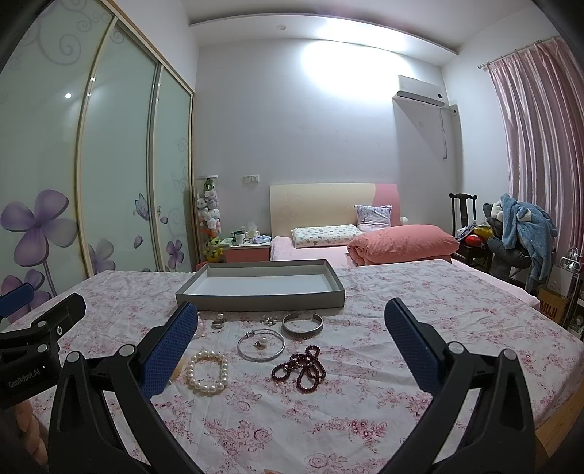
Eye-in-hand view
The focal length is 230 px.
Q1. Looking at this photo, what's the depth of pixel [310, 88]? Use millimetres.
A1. Around 2191 millimetres.

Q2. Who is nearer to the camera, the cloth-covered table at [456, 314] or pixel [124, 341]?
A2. Pixel [124, 341] is closer to the camera.

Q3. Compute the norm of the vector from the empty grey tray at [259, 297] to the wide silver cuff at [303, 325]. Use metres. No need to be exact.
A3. They're about 0.09 metres apart.

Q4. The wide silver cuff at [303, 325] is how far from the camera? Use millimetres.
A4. It's 348 millimetres away.

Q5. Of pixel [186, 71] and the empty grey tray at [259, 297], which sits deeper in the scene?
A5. That's pixel [186, 71].

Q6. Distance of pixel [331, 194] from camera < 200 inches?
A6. yes

